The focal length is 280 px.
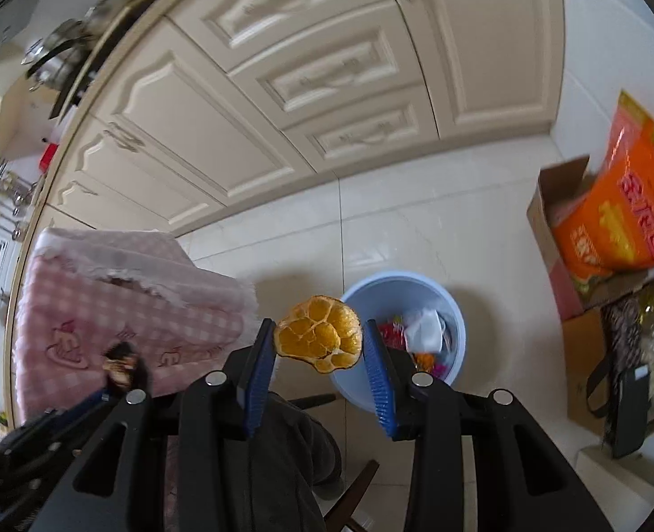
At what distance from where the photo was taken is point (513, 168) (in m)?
0.666

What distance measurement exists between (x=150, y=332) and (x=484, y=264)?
0.730m

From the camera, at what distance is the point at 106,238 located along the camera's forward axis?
1.011 feet

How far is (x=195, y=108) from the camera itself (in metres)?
0.569

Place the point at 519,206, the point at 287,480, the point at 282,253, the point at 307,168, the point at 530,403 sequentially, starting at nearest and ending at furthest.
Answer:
1. the point at 287,480
2. the point at 530,403
3. the point at 519,206
4. the point at 307,168
5. the point at 282,253

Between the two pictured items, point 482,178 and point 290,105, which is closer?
point 290,105

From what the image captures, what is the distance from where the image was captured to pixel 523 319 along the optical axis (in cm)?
55.6

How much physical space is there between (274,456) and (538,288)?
694 millimetres

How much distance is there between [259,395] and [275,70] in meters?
0.640

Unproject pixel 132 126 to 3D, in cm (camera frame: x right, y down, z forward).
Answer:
(-56.2, -40.2, 57.3)

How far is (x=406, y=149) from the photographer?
76.2 centimetres

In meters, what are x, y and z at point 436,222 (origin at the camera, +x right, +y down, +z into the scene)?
(0.313, -0.121, 0.738)

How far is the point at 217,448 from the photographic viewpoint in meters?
0.052

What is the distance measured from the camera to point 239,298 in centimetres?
39.4

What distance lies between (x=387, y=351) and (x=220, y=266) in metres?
1.074

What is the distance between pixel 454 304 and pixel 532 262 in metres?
0.387

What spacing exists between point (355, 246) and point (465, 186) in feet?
1.268

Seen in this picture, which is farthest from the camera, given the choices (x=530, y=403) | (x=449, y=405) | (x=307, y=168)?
(x=307, y=168)

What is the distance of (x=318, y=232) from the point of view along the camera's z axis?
0.905m

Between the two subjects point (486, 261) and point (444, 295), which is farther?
point (486, 261)

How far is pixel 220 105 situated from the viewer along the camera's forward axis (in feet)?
1.897

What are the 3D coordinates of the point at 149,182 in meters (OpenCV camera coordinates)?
(-0.654, -0.305, 0.834)

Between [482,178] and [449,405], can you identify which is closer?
[449,405]
